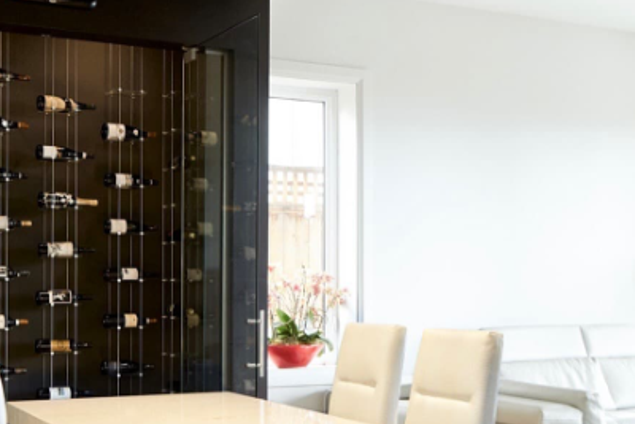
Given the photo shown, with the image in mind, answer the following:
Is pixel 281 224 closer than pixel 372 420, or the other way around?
pixel 372 420

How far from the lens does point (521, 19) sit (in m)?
6.75

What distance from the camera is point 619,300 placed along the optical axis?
23.2 ft

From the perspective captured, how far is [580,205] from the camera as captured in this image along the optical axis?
6.93 metres

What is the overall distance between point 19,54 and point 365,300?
7.88 feet

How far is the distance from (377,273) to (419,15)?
5.33 ft

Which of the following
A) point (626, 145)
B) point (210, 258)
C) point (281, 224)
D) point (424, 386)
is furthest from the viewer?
point (626, 145)

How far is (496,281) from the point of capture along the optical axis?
21.4 feet

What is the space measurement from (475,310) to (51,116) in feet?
9.66

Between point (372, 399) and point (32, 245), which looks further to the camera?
point (32, 245)

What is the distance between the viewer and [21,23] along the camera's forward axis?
4.38 m

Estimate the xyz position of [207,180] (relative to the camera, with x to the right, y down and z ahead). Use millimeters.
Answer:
(-485, -137, 4386)

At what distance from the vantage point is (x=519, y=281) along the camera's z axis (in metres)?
6.62

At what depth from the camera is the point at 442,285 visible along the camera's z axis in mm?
6281

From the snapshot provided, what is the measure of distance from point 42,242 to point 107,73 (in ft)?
3.09

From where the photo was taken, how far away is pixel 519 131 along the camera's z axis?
22.0ft

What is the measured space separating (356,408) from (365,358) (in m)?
0.18

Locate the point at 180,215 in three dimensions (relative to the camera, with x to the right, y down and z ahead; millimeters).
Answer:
(-641, 16, 4648)

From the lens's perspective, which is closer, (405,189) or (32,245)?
(32,245)

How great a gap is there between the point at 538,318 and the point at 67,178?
3.31 m

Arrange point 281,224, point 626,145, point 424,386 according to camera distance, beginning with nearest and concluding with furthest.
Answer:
point 424,386
point 281,224
point 626,145

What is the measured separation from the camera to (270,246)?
19.5 feet

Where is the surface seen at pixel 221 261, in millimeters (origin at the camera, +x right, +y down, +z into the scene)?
(-421, 217, 4360)
